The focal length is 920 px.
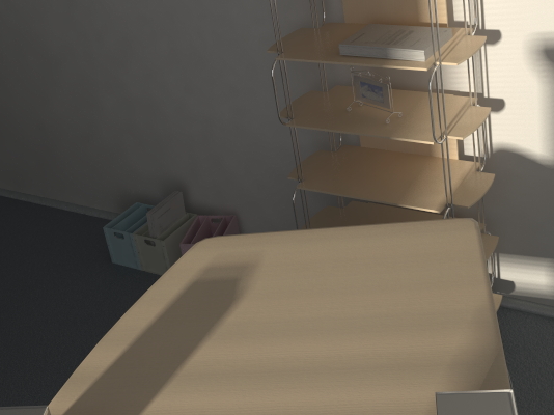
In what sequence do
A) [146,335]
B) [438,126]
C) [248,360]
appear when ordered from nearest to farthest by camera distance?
[248,360] < [146,335] < [438,126]

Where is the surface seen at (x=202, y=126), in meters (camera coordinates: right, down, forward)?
(-0.33, -0.36, 4.03)

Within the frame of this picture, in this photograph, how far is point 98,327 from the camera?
385cm

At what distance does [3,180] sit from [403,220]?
2566mm

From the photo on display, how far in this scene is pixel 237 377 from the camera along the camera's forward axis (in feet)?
3.64

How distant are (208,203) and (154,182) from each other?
0.32m

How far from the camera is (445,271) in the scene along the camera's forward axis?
124 centimetres

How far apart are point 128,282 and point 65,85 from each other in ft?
3.39

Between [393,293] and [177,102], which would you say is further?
[177,102]

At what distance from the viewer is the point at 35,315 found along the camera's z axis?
3996 millimetres

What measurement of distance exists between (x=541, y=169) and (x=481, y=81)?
1.21 ft

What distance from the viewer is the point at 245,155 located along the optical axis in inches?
157

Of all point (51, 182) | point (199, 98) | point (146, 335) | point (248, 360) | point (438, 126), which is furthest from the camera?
point (51, 182)

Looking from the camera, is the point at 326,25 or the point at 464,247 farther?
the point at 326,25

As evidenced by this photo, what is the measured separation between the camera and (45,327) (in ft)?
12.8

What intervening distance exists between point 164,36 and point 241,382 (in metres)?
2.97

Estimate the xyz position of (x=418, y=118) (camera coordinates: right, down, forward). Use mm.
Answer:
(468, -296, 3082)

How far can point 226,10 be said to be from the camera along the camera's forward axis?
3639mm

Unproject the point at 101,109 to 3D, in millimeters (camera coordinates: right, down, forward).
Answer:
(-842, -469, 4343)

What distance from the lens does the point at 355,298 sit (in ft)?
3.99

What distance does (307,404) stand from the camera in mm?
1052

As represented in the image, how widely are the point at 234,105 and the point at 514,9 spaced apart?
1292 millimetres

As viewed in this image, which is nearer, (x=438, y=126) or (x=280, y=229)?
(x=438, y=126)
